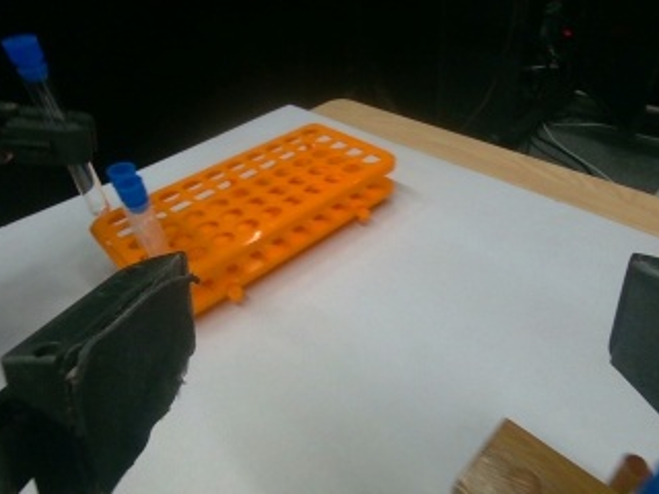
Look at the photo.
Is it more than 91 centimeters from the camera to pixel [530, 225]? Answer yes or no. Answer: no
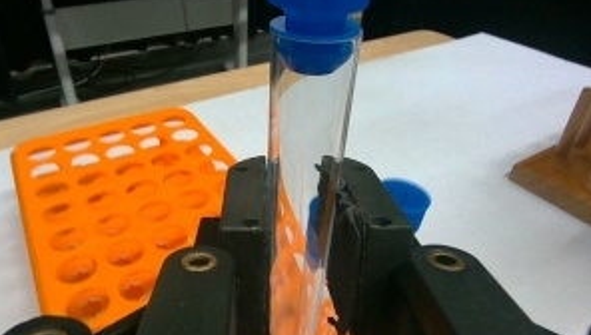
Is it more than 50 centimeters from the camera to pixel [530, 198]? Answer yes or no. Answer: no
